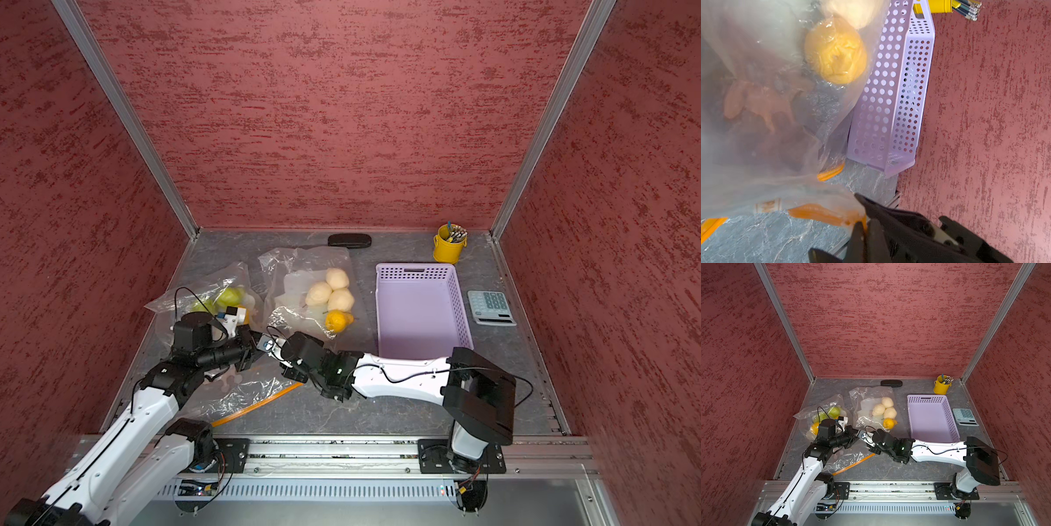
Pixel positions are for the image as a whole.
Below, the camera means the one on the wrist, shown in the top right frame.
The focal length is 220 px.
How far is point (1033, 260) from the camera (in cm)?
65.9
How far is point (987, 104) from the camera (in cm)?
75.6
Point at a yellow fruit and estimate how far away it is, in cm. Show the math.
Location: (835, 50)
Opposite edges: (814, 27), (858, 77)
Size in pixels = sqrt((858 - 814)**2 + (77 - 27)**2) = 67 px
Physical size ~ 7.4 cm
Distance from the camera = focal length * physical size / size in pixels = 220 * 7.4 / 67 = 24.3 cm
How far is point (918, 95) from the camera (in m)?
0.595
